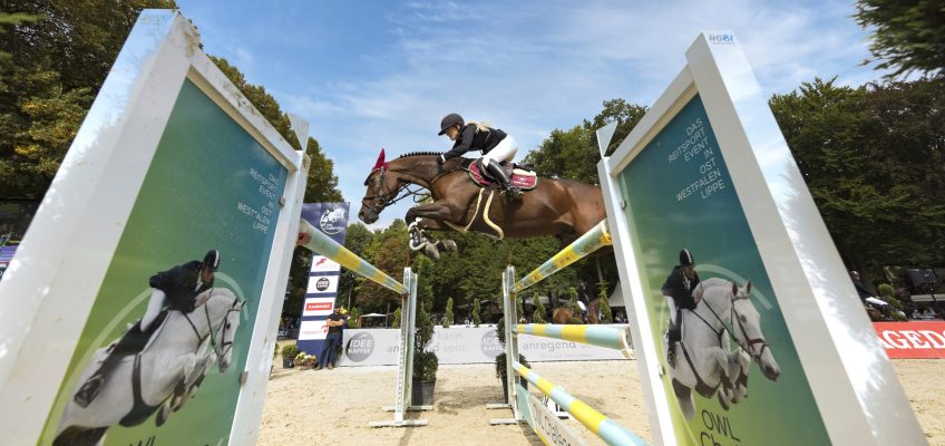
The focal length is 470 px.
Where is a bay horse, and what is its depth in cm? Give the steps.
Pixel: (476, 204)
Opposite edges: (364, 193), (605, 215)
Size in the image = sqrt((605 - 364)^2 + (215 - 193)^2) = 242 px
Actual size ≈ 204.7 cm
Depth = focal length * actual size / size in the image = 470 * 204.7 / 242 = 397.6 cm
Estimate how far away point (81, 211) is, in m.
1.416
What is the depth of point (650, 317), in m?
1.983
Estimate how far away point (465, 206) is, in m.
3.960
